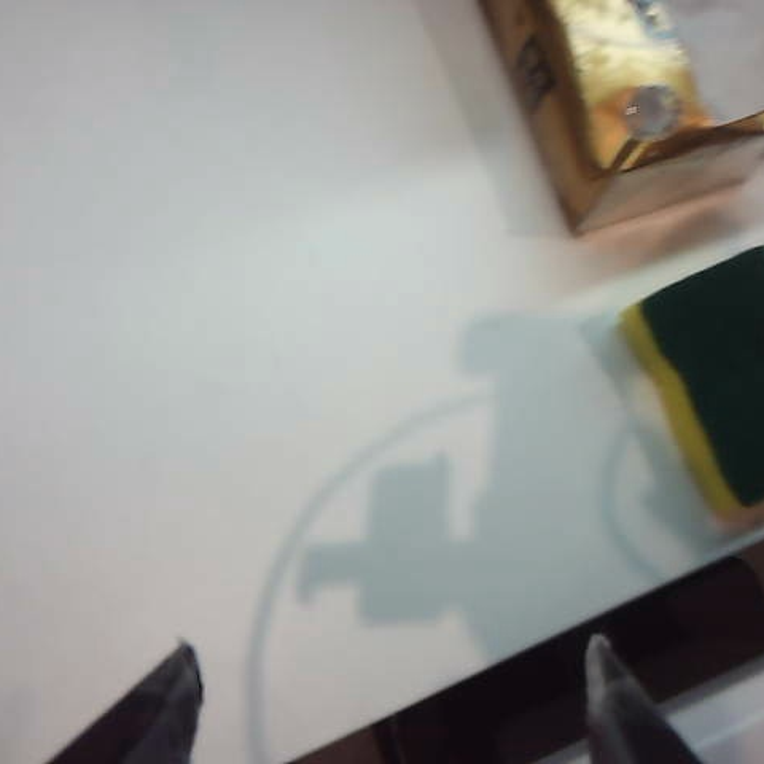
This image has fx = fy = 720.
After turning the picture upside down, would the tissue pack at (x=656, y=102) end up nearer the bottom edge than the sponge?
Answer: yes
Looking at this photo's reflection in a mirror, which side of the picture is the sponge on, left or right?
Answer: left
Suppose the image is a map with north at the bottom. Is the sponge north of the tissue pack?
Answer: yes
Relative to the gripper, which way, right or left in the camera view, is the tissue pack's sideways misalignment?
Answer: right
